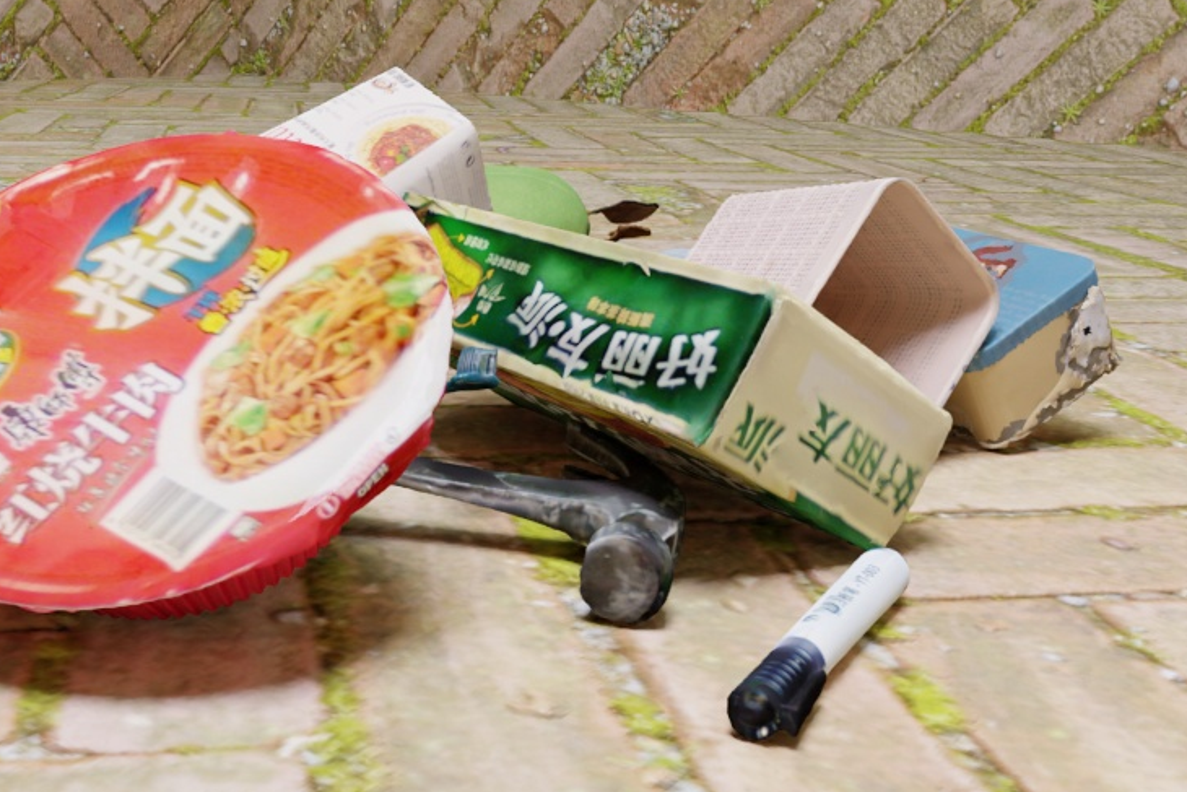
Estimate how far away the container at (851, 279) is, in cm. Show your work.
Endpoints: (723, 202), (978, 350)
Real size ≈ 13.2 cm
Size in pixels = sqrt((978 - 723)^2 + (350 - 202)^2) = 295 px
Focal length ≈ 1490 px
Distance = focal length * real size / size in pixels = 1490 * 13.2 / 295 = 66.7 cm
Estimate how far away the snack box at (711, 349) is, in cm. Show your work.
Endpoints: (407, 201), (950, 429)
Real size ≈ 23.7 cm
Size in pixels = sqrt((950 - 407)^2 + (429 - 201)^2) = 589 px
Distance = focal length * real size / size in pixels = 1490 * 23.7 / 589 = 60.0 cm
